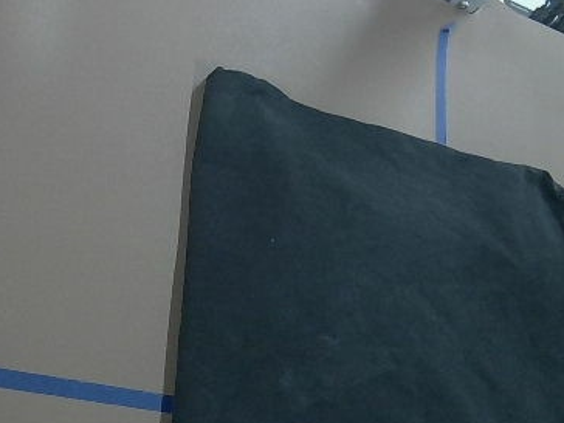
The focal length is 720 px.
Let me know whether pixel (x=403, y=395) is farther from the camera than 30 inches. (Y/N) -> N.
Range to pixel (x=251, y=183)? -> 47.6 centimeters.
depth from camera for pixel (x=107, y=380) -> 39.9 centimeters.
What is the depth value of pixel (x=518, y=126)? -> 63.8 centimeters.
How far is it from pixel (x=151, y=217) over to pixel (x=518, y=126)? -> 35.4 centimeters.
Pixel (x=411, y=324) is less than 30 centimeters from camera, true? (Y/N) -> N.
